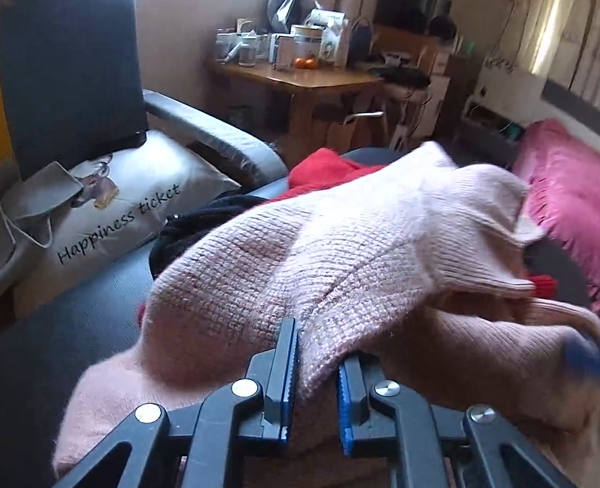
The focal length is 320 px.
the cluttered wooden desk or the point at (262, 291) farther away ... the cluttered wooden desk
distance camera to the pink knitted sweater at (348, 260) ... 5.1 inches
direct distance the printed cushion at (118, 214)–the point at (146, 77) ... 27.7 inches
